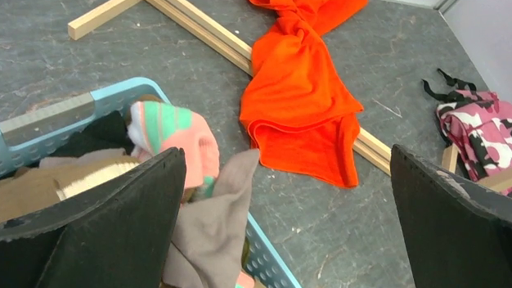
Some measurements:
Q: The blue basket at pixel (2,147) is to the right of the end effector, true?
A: No
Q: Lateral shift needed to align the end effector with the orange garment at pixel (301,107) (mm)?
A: 19 mm right
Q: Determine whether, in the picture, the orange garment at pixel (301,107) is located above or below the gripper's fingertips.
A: Above
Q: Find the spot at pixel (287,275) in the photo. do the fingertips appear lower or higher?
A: Higher
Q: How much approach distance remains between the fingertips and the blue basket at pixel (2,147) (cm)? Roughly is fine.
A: ~9 cm
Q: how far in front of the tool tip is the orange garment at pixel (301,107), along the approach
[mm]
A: ~247 mm
